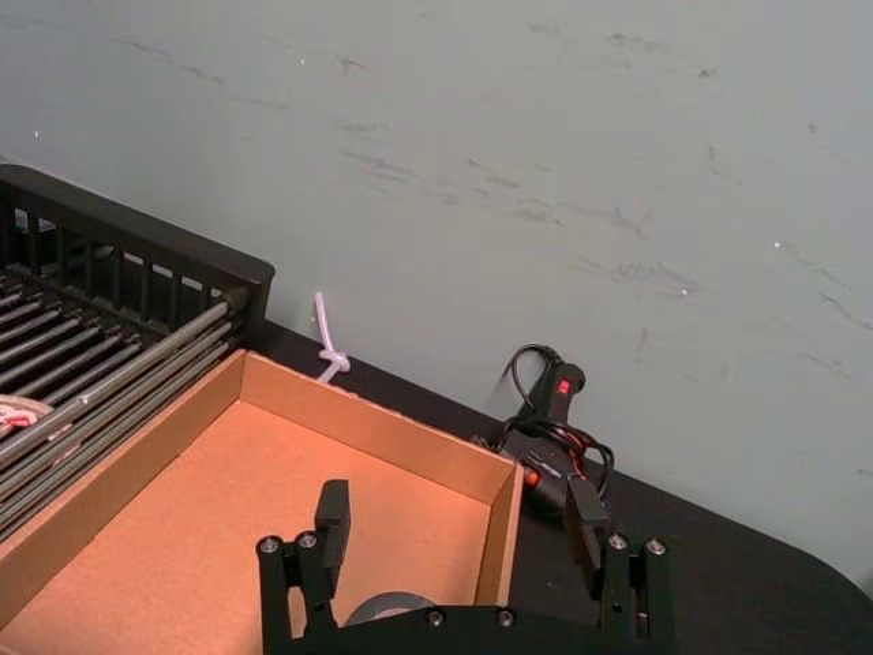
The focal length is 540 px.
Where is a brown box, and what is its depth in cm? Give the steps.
Position in the image: (138, 562)
Edge pixels: (52, 502), (519, 502)
Size in the image = 519 - 52 = 467 px
Real size ≈ 22.7 cm
Depth = focal length * real size / size in the image = 540 * 22.7 / 467 = 26.2 cm
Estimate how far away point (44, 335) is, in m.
0.348
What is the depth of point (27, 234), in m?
0.393
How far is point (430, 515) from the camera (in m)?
0.333
